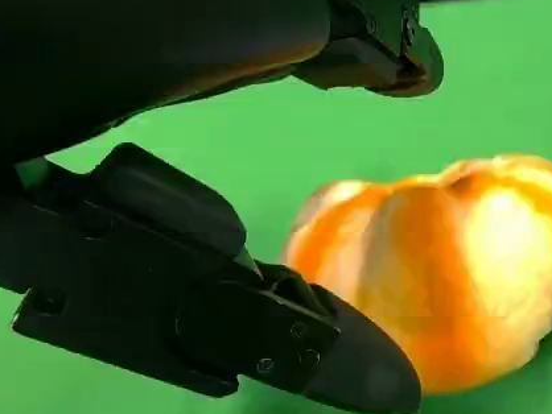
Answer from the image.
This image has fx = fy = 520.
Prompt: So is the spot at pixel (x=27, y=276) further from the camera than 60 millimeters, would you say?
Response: Yes

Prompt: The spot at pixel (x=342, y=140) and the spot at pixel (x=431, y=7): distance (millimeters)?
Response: 202 millimeters

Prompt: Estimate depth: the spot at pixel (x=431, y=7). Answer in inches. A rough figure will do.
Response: 16 inches

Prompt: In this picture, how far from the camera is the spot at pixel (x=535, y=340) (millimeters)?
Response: 127 millimeters

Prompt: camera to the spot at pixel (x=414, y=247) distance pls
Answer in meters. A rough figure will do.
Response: 0.13 meters

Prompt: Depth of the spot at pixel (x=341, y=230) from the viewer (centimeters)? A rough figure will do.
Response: 15 centimeters

